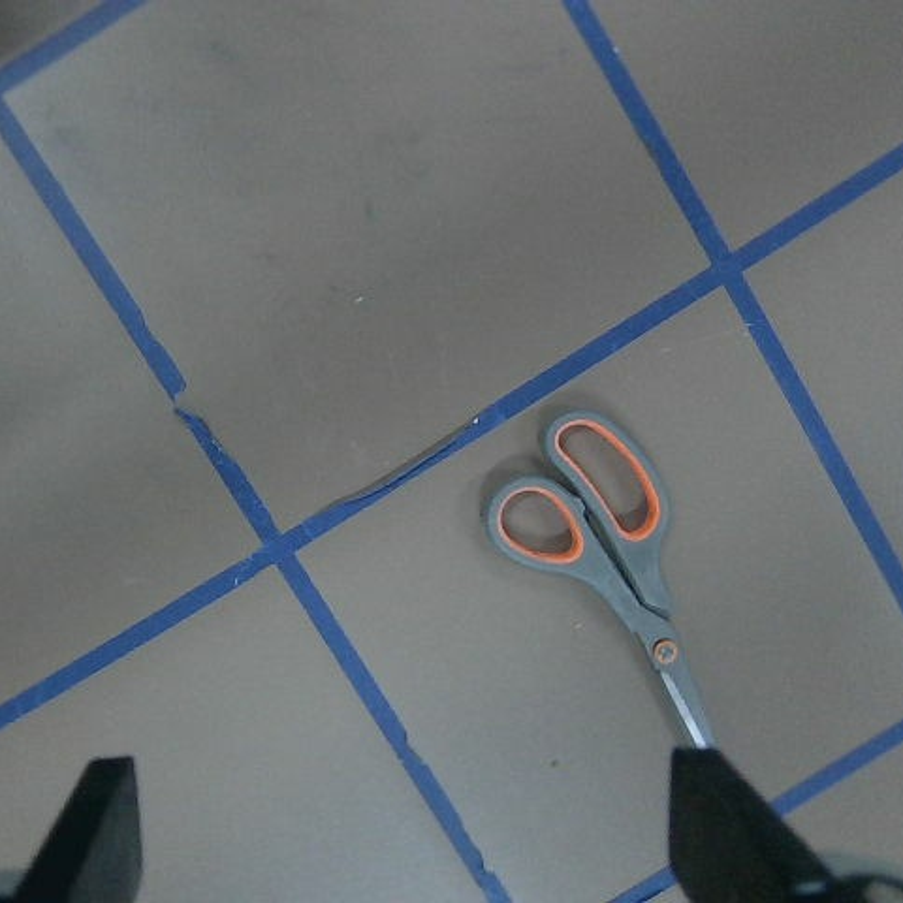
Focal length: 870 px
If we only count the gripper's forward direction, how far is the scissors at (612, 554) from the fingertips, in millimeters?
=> Estimated 241 mm.
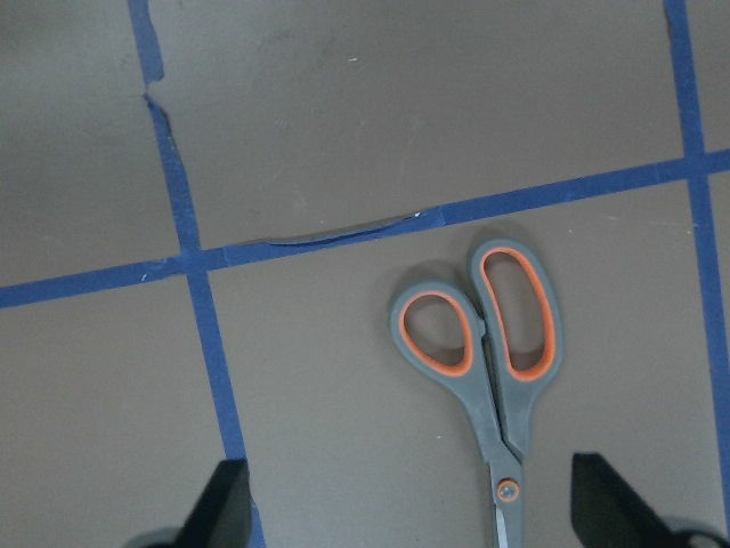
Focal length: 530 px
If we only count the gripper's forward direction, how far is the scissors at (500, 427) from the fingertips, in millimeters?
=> Estimated 91 mm.
